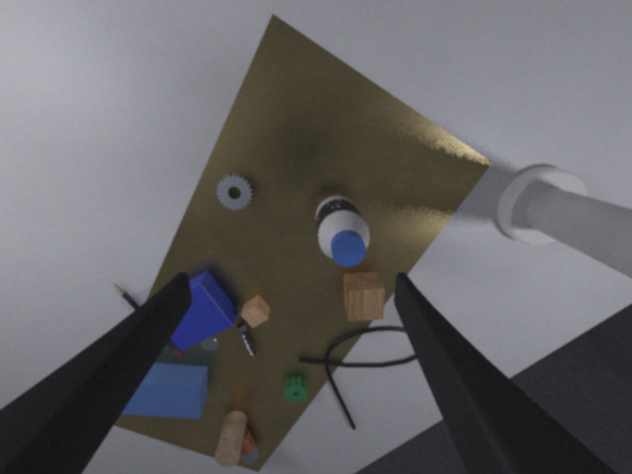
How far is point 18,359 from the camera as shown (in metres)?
0.414

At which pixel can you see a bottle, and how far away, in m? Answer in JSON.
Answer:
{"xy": [342, 231], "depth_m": 0.267}

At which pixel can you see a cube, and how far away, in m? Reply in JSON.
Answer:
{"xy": [363, 296], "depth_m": 0.349}

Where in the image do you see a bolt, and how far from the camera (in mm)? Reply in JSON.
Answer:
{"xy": [246, 337], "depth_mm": 403}

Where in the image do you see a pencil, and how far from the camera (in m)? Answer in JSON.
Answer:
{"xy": [136, 305], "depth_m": 0.384}

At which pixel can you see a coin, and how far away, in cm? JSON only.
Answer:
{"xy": [209, 344], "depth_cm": 41.3}

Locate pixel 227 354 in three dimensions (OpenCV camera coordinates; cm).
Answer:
(-12.5, 16.4, 42.3)

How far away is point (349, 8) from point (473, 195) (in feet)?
0.775

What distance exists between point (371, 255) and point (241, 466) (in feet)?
1.425

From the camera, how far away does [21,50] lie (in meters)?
0.287

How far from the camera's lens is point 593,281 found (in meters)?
0.404

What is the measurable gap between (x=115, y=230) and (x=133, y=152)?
0.317 feet

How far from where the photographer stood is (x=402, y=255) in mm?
379

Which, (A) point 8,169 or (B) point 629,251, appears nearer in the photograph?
(B) point 629,251

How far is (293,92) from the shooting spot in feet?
1.011

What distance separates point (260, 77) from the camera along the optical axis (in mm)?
302

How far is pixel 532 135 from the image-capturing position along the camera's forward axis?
33.3 centimetres

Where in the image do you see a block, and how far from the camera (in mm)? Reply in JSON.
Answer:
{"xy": [255, 311], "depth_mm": 372}

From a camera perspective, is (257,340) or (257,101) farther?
(257,340)

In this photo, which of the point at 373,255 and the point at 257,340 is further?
the point at 257,340

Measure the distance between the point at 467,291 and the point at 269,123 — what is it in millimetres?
326

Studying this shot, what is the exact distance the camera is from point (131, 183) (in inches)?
13.20

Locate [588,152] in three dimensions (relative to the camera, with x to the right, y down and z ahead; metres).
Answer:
(0.306, -0.095, 0.342)
